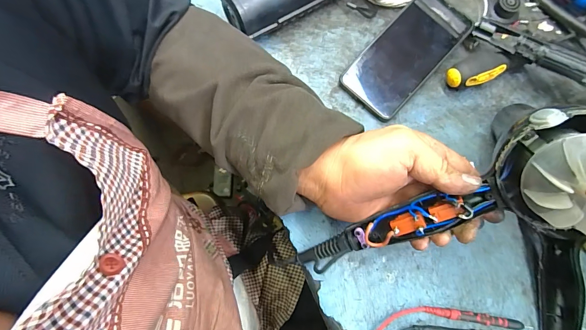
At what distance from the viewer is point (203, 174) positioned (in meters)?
1.16

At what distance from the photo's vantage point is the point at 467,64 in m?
0.36

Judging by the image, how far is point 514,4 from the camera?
0.40 metres

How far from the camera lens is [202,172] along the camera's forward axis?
1.16 m

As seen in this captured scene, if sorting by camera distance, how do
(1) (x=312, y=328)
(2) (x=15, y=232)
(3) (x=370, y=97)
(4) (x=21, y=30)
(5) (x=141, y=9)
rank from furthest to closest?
(1) (x=312, y=328) > (3) (x=370, y=97) > (5) (x=141, y=9) > (4) (x=21, y=30) > (2) (x=15, y=232)

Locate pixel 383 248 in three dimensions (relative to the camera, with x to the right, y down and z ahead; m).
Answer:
(0.095, 0.088, 0.332)

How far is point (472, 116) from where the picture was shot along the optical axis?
382 mm

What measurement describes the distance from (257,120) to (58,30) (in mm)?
141

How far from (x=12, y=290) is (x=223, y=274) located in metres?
0.23

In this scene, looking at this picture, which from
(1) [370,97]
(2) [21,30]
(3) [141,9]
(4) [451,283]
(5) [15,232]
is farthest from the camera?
(1) [370,97]

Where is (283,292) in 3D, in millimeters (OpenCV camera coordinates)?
(-14, 202, 504)

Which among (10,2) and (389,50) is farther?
(389,50)

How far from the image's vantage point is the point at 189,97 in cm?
29.3

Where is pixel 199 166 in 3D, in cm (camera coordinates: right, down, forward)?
(-33.1, 0.8, 116.2)

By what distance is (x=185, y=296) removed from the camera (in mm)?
308

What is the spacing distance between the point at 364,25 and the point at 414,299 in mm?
324

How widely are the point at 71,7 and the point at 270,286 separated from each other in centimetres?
42.7

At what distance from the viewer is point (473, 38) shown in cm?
40.1

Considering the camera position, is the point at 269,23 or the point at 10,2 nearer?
the point at 10,2

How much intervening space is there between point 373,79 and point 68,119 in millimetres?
293

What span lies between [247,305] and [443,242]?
298mm

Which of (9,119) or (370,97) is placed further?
(370,97)

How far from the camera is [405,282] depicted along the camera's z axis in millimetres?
324
